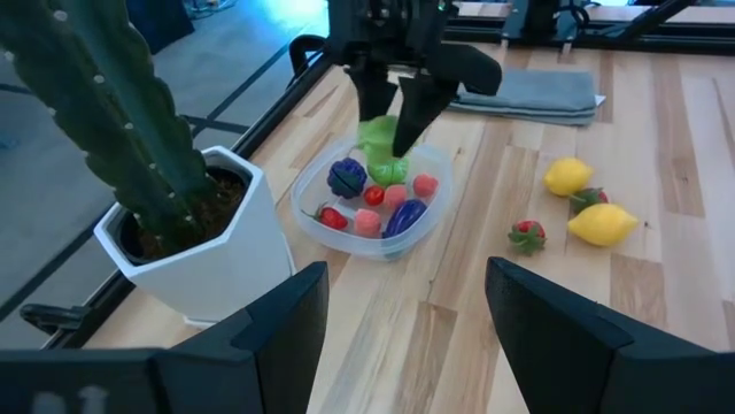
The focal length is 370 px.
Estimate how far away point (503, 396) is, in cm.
31.1
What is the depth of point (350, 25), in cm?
29.9
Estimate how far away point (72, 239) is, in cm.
171.7
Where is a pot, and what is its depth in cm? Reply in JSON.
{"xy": [208, 281], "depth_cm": 30.2}
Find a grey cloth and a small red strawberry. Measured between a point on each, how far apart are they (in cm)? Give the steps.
Grey cloth: pixel (542, 97), depth ~ 55.7 cm
Small red strawberry: pixel (327, 216), depth ~ 42.5 cm
Difference across the image ~ 35.5 cm
Depth difference = 55.7 - 42.5 = 13.2 cm
Straight-line distance = sqrt(difference across the image**2 + depth difference**2) = sqrt(35.5**2 + 13.2**2) = 37.9 cm
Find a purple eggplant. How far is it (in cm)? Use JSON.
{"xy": [411, 208], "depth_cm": 41.3}
